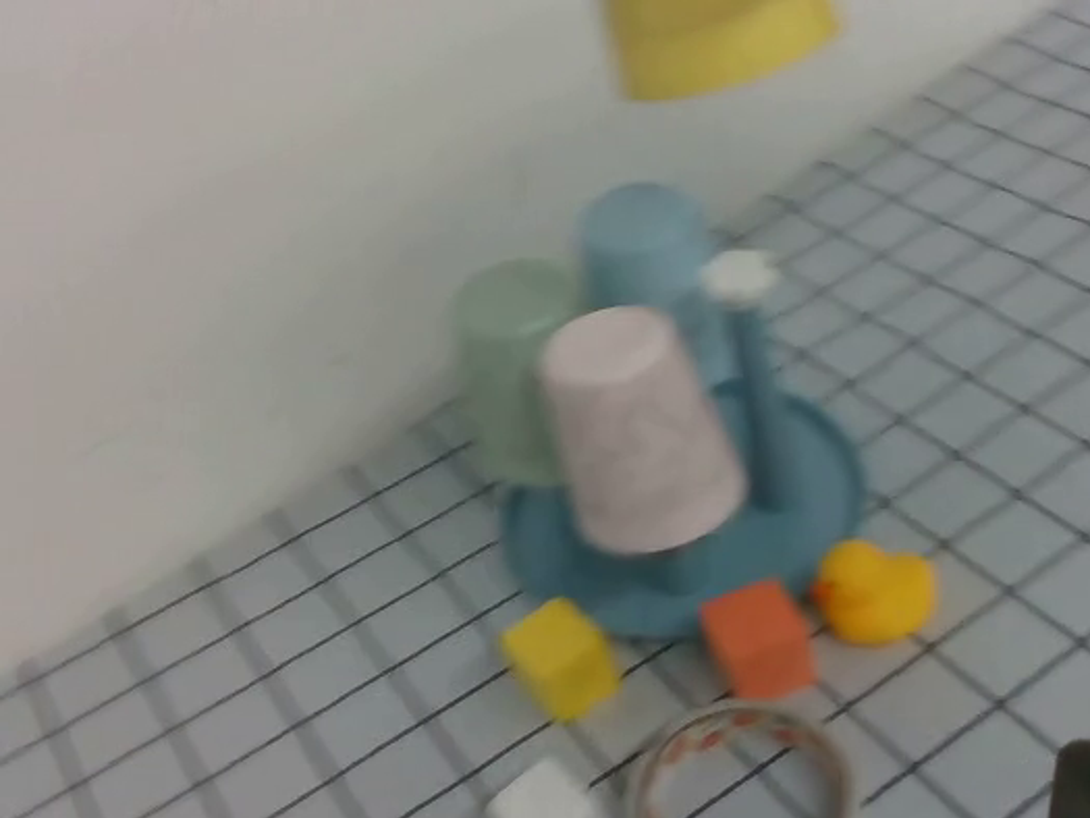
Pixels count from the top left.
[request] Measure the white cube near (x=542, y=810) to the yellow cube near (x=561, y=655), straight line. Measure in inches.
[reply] Roughly 2.8 in in a straight line.
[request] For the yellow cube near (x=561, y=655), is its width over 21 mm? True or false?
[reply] true
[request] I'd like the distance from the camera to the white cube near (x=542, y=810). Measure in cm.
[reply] It's roughly 48.4 cm from the lens.
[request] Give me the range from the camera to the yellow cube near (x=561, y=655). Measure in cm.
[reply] Roughly 52.9 cm from the viewpoint.
